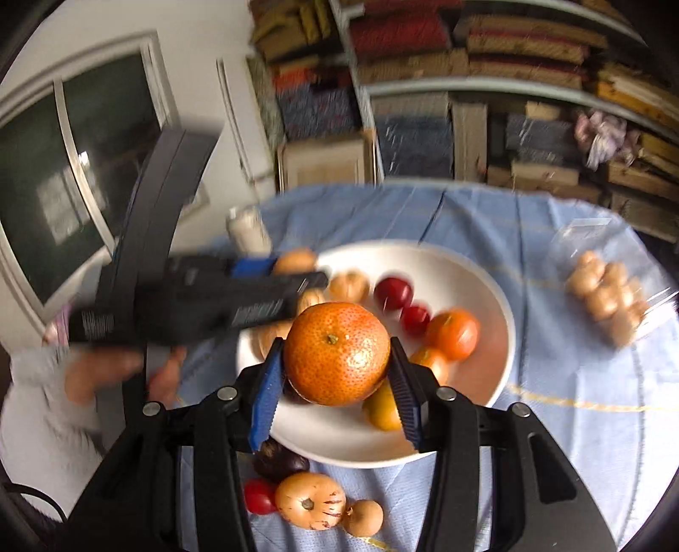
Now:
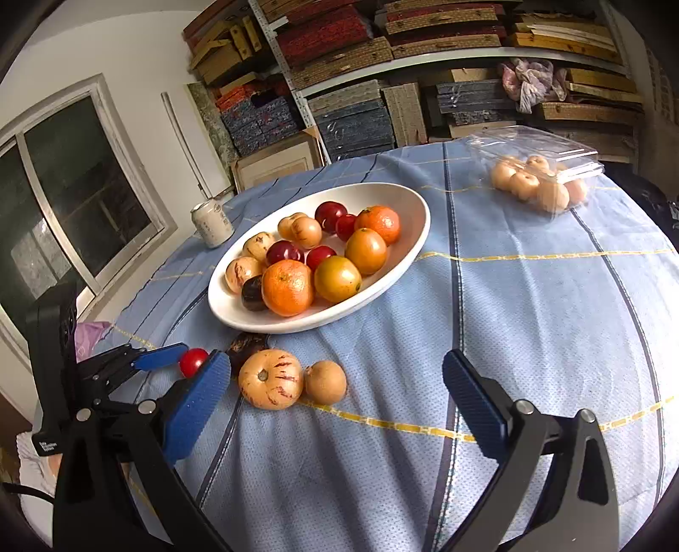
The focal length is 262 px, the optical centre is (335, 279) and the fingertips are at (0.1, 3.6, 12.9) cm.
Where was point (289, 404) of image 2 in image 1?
[326, 529]
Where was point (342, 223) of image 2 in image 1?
[410, 316]
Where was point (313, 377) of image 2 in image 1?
[353, 520]
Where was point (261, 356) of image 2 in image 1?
[309, 486]
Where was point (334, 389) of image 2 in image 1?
[369, 531]
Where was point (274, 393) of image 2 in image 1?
[318, 524]
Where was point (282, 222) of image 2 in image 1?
[337, 285]
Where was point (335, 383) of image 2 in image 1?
[371, 527]
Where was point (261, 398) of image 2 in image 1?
[301, 523]
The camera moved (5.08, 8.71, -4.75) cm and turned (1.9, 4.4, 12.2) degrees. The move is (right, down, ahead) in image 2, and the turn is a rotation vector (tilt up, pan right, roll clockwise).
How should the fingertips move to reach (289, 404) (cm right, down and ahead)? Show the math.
Match in image 1: (326, 529)
Lens distortion: too large to triangulate
Depth ≈ 15.5 cm
Right of the camera ≈ -3.0 cm
Down from the camera ≈ 8.1 cm
From the fingertips = (right, down, depth) - fingertips = (-3.0, 8.1, 15.5) - (0.1, 3.6, 12.9) = (-3.1, 4.5, 2.6) cm
Between the fingers? no
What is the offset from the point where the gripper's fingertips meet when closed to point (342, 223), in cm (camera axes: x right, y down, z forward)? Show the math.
Match in image 1: (410, 316)
Lens distortion: small
Without the rotation = (410, 316) rotated by (-1.9, -4.4, -12.2) degrees = (396, 310)
Parallax in y = 310 - 223 = 87 px
Pixels from centre = 310 - 279 = 31 px
Depth = (focal length * move down - pixels from centre * move ahead) / parallax = (262 * 8.71 - 31 * (-4.75)) / 87 = (2282.02 - (-147.25)) / 87 = 2429.27 / 87 = 27.9 cm
Right of the camera = (x - centre x) * depth / focal length = (342 - 335) * 27.9 / 262 = 0.7 cm
Down from the camera = (y - centre y) * depth / focal length = (223 - 279) * 27.9 / 262 = -6.0 cm
From the fingertips = (right, down, depth) - fingertips = (0.7, -6.0, 27.9) - (0.1, 3.6, 12.9) = (0.6, -9.6, 15.0) cm
Between the fingers? no
